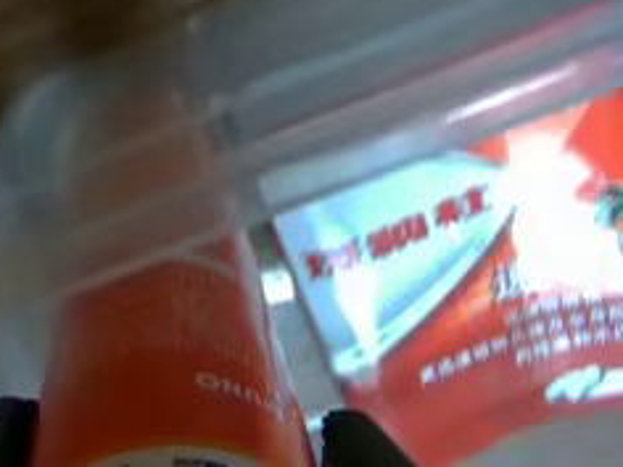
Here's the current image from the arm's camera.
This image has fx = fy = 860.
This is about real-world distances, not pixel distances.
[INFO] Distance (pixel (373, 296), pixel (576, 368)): 1.9 inches
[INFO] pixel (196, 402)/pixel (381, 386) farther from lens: pixel (381, 386)
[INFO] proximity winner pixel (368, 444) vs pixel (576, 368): pixel (368, 444)
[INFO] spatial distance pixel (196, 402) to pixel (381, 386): 3.9 inches
